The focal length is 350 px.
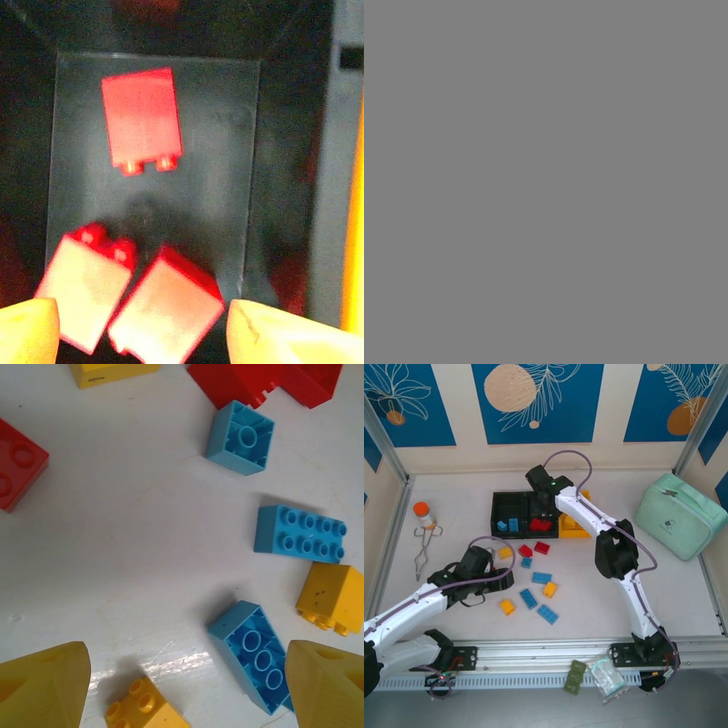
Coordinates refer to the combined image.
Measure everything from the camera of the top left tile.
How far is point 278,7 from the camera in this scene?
0.121 meters

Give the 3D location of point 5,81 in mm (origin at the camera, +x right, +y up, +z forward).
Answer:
(-64, 37, 121)

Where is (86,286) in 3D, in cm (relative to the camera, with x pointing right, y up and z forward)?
(-3.9, -4.2, 13.8)

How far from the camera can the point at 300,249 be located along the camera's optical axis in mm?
105

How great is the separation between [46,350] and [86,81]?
0.417ft

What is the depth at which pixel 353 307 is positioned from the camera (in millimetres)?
95

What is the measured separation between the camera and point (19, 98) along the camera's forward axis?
0.434 feet

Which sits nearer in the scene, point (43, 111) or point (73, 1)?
point (73, 1)

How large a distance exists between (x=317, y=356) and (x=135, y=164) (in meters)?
0.104

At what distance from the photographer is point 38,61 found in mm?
147

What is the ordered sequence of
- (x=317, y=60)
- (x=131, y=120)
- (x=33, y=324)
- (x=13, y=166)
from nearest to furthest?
(x=33, y=324)
(x=317, y=60)
(x=13, y=166)
(x=131, y=120)

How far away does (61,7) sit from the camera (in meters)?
0.125

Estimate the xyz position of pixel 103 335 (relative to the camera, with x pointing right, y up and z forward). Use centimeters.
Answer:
(-3.9, -7.7, 17.0)

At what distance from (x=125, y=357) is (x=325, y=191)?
12.3cm

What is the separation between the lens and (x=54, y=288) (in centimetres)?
13.8

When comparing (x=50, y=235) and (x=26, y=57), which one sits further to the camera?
(x=50, y=235)

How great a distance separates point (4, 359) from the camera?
0.191 feet

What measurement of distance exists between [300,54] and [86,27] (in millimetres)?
83

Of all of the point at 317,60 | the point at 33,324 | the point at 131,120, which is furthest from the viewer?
the point at 131,120

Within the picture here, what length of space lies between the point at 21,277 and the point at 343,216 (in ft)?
0.411

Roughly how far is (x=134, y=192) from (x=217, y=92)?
0.062 metres

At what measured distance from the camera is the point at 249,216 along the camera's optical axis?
0.554ft

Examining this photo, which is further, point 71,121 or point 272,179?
point 71,121
